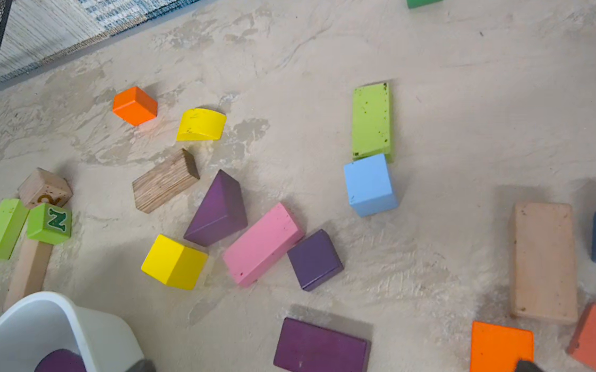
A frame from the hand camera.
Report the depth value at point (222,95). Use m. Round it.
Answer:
0.38
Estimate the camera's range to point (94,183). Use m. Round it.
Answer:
0.41
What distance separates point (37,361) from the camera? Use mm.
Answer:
313
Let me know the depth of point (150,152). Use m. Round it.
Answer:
0.39
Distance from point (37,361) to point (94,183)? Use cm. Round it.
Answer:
17
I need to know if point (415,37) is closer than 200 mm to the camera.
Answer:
no
